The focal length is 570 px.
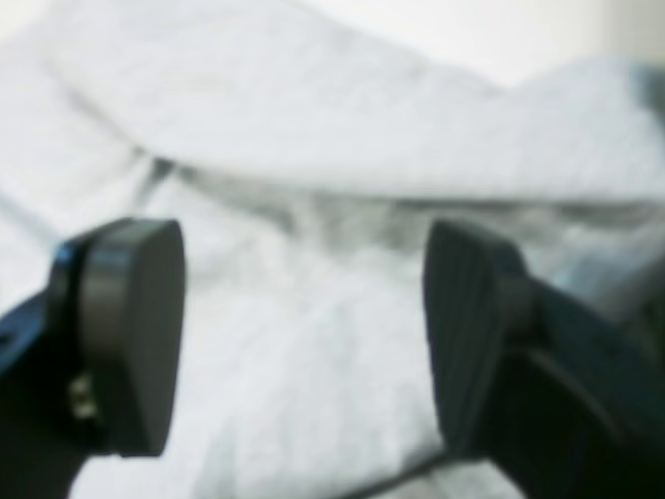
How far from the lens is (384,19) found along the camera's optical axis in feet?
0.81

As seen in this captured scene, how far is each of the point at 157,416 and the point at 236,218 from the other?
166 millimetres

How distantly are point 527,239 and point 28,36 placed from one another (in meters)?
0.33

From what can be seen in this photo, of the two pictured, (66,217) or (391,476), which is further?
(66,217)

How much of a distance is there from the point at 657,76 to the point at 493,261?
14.8cm

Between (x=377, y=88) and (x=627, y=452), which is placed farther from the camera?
(x=377, y=88)

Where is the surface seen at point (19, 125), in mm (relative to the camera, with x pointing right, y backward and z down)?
(-188, -336, -74)

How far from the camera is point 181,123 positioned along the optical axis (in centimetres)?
27.5

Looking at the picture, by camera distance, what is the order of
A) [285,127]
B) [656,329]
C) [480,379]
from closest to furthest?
[480,379]
[656,329]
[285,127]

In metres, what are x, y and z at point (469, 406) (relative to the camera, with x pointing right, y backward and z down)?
(0.021, -0.090, 0.025)

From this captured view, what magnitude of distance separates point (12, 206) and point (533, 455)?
1.058 ft

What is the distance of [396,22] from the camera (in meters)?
0.24

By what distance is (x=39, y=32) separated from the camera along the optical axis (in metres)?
0.35

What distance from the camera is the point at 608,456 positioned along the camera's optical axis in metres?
0.06

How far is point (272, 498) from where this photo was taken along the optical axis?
0.21 meters

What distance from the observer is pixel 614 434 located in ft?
0.21

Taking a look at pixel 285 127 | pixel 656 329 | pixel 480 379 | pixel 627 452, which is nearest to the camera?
pixel 627 452

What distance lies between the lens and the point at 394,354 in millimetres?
207

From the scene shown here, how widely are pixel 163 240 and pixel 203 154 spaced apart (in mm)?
174

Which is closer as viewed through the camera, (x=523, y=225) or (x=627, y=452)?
(x=627, y=452)

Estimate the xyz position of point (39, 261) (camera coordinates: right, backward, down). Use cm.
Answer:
(-15.7, -29.5, 0.7)

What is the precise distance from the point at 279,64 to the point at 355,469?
17.7 centimetres

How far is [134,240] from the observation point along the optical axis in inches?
3.46
